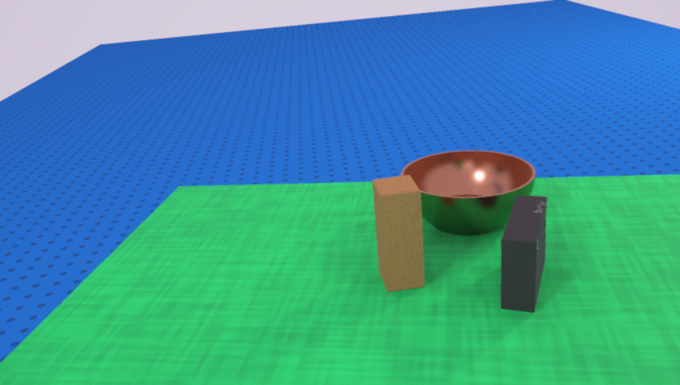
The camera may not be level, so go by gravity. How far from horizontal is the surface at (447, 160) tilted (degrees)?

81°

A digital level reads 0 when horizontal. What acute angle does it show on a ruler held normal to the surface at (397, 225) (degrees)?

0°

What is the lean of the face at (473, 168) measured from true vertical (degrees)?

21°

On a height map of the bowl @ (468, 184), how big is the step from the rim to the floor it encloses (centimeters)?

2.7 cm

